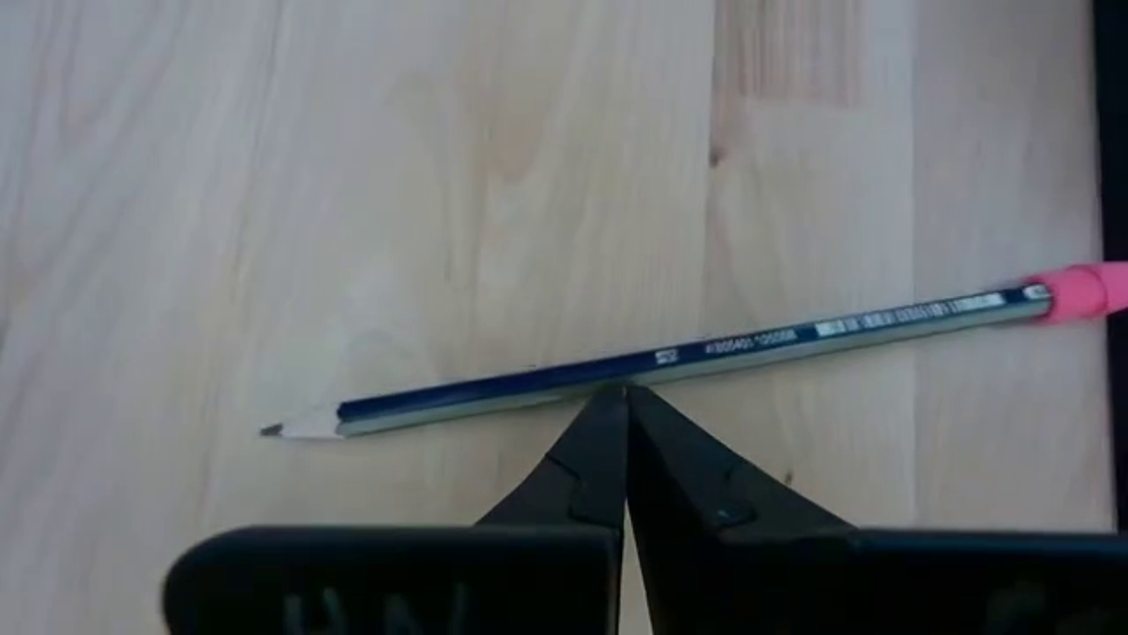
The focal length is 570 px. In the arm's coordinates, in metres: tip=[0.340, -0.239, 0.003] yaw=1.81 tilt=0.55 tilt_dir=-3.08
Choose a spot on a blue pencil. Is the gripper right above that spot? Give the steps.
Blue pencil: at (679, 367)
Where the gripper would land: (616, 423)
Gap right in the picture ≈ 0.012 m
Gap up in the picture ≈ 0.010 m
Picture right, in the arm's axes = (cos(yaw), sin(yaw)) = (cos(1.81), sin(1.81)) = (-0.237, 0.972)
Picture up, in the arm's axes = (-sin(yaw), cos(yaw)) = (-0.972, -0.237)
Move = gap right × picture right + gap up × picture up = 0.012 × (-0.237, 0.972) + 0.010 × (-0.972, -0.237) = (-0.013, 0.009) m
Goal = tip + move = (0.340, -0.239) + (-0.013, 0.009) = (0.327, -0.230) m
Length of the move = √((-0.013)² + 0.009²) = 0.016 m
Lined up (within 0.02 m)? 0.016 < 0.02, so yes
